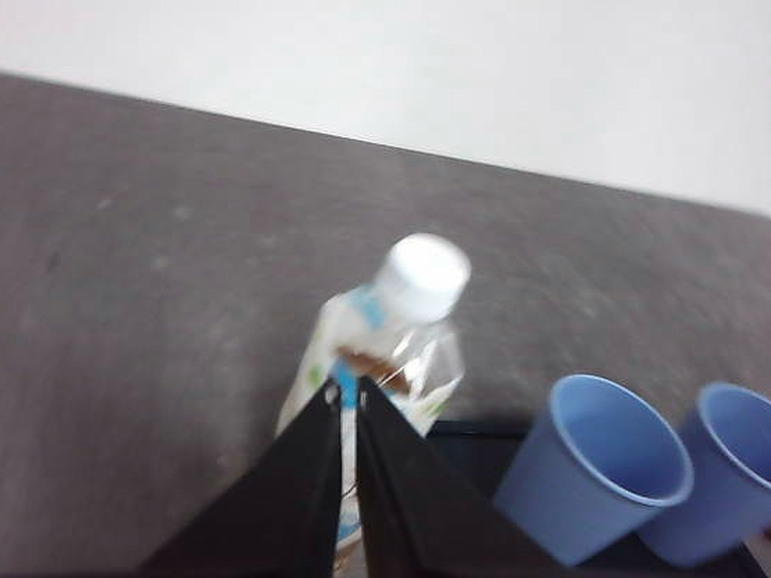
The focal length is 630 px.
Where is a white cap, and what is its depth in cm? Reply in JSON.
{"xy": [420, 279], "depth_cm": 22.9}
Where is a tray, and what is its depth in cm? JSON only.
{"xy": [479, 449], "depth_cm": 45.8}
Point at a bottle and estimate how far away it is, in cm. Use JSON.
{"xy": [386, 331], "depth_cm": 24.2}
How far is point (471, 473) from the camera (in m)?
0.438
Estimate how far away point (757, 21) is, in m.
0.790
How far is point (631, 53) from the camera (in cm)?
78.4
